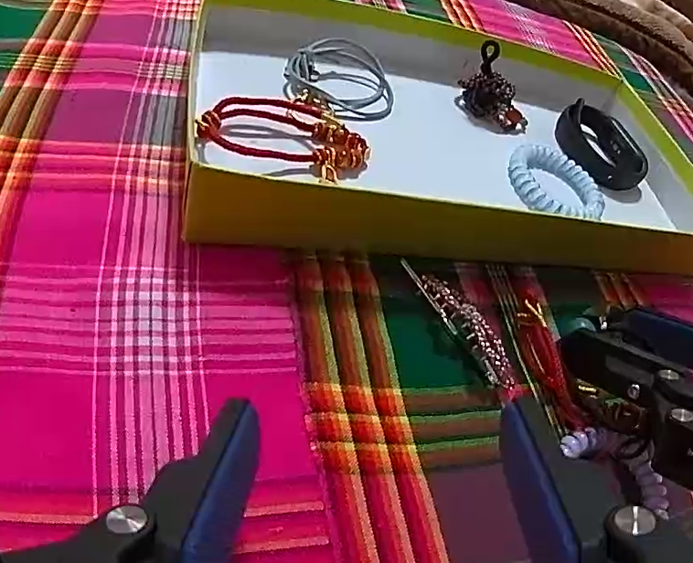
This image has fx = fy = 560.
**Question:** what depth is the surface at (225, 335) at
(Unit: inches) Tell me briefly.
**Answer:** The surface at (225, 335) lies at roughly 6.7in from the camera.

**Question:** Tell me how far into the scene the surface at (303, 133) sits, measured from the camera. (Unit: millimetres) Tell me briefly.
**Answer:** The surface at (303, 133) sits 236mm from the camera.

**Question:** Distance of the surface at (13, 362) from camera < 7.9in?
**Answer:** Yes.

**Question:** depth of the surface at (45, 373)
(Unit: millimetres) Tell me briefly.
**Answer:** The range from the camera to the surface at (45, 373) is 142mm.

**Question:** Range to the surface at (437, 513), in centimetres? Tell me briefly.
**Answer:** The distance from the camera to the surface at (437, 513) is 15.3cm.

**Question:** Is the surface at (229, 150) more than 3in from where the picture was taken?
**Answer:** Yes.

